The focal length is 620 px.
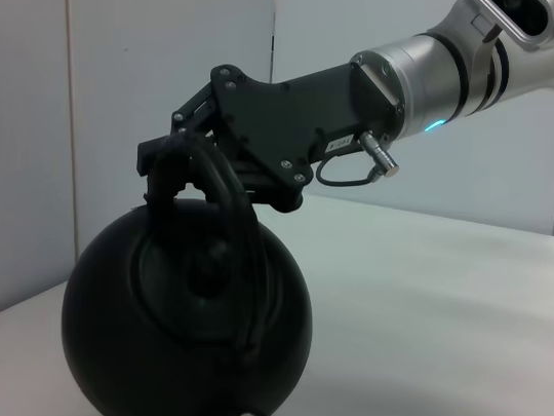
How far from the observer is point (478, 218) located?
0.846 metres

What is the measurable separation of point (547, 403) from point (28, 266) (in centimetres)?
42.0

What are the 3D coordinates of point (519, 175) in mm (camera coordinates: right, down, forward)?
(307, -42, 812)

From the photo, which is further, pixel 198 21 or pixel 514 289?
pixel 198 21

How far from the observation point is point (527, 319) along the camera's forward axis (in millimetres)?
558

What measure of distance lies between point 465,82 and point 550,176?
0.506 m

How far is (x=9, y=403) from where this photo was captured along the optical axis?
0.394m

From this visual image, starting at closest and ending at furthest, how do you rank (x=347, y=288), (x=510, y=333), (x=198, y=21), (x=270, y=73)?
(x=510, y=333) < (x=347, y=288) < (x=198, y=21) < (x=270, y=73)

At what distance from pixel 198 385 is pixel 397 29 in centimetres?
65.9

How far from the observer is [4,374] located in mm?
425

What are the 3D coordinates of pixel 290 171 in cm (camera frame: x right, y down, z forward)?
(0.7, -1.8, 30.7)

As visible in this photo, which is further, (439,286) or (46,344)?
(439,286)

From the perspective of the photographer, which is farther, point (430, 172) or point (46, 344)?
point (430, 172)

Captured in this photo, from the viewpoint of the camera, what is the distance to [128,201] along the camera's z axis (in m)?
0.650

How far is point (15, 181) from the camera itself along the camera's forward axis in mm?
508

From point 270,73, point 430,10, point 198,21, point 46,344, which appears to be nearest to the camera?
point 46,344

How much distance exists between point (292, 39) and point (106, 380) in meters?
0.689

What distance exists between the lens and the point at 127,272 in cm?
28.2

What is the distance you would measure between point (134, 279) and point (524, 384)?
1.020ft

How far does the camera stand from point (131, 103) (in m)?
0.625

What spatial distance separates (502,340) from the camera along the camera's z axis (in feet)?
1.701

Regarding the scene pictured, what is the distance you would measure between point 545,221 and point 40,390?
64.7 centimetres

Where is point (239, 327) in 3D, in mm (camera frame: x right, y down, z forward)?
(-16, 52, 270)
